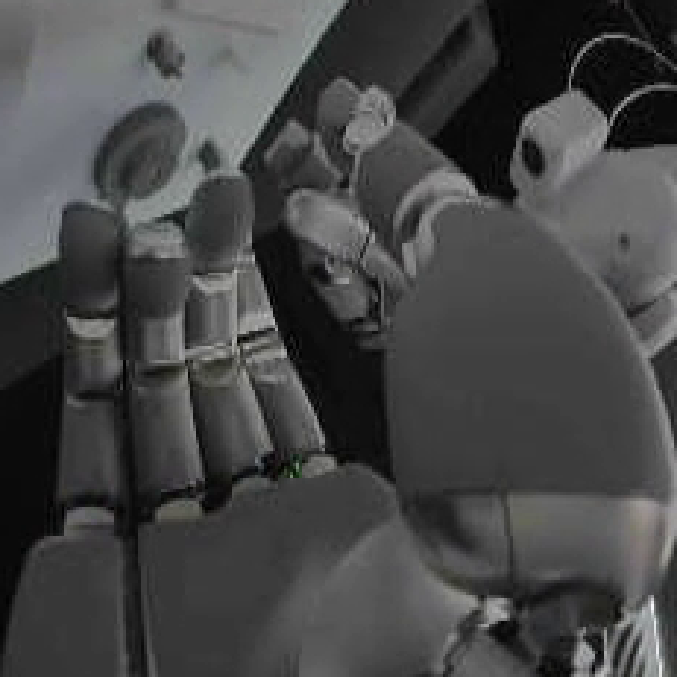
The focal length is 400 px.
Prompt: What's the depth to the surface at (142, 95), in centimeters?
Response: Relative to the camera, the surface at (142, 95) sits at a depth of 17.2 cm.

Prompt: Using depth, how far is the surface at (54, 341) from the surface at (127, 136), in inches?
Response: distance from the surface at (54, 341) to the surface at (127, 136) is roughly 8.9 in

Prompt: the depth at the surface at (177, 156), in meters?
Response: In camera coordinates, the surface at (177, 156) has a depth of 0.218 m.

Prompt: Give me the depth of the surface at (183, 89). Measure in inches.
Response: The camera is separated from the surface at (183, 89) by 7.7 in.

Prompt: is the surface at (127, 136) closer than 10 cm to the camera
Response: No

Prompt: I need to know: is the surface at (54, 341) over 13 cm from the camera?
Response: Yes

